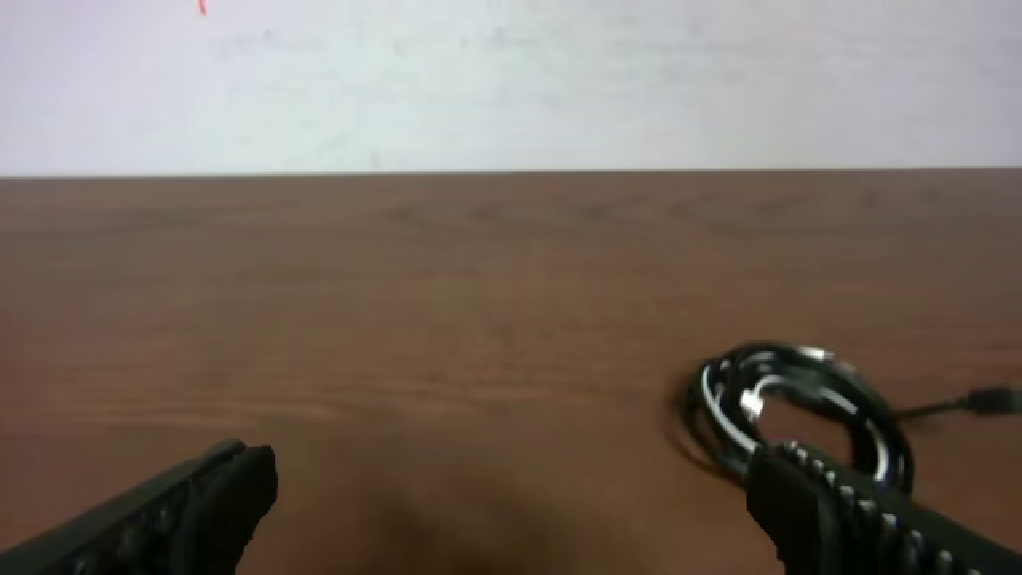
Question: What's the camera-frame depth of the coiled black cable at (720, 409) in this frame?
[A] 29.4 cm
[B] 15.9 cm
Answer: A

